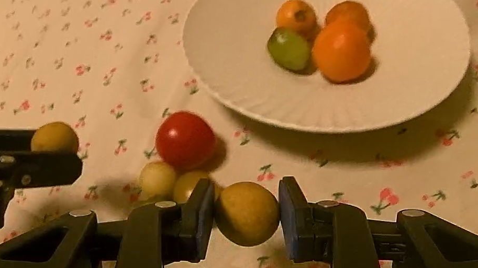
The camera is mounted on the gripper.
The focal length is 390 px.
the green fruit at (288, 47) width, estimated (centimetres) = 3
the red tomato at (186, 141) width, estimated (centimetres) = 4
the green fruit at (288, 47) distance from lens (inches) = 11
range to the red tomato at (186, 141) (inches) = 9
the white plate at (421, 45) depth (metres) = 0.27
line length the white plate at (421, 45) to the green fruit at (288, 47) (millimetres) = 101
